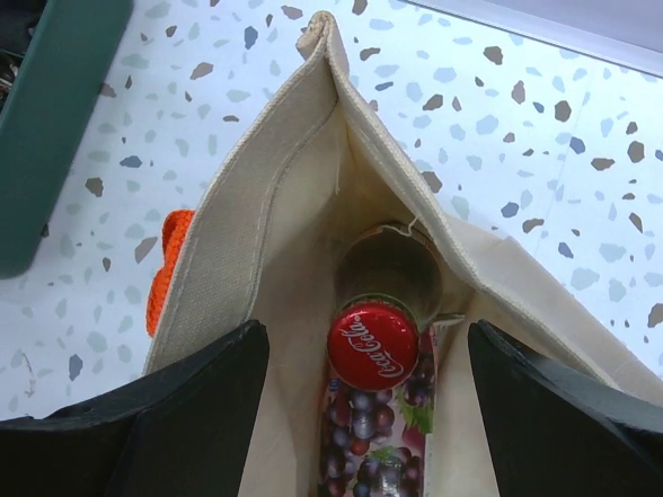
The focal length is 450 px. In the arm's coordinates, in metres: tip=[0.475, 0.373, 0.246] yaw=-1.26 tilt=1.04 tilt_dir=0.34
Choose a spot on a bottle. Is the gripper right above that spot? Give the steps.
Bottle: at (387, 329)
Going straight down, the gripper lands at: (365, 330)
Error right in the image ≈ 0.007 m
Error up in the image ≈ 0.000 m
Image right, in the arm's axes = (cos(yaw), sin(yaw)) = (cos(-1.26), sin(-1.26)) = (0.306, -0.952)
Image up, in the arm's axes = (-sin(yaw), cos(yaw)) = (0.952, 0.306)
Move = error right × image right + error up × image up = 0.007 × (0.306, -0.952) + 0.000 × (0.952, 0.306) = (0.002, -0.007) m
New position = tip + move = (0.475, 0.373) + (0.002, -0.007) = (0.477, 0.366) m
Distance to move = √(0.002² + (-0.007)²) = 0.007 m
Lined up (within 0.02 m)? 0.007 < 0.02, so yes
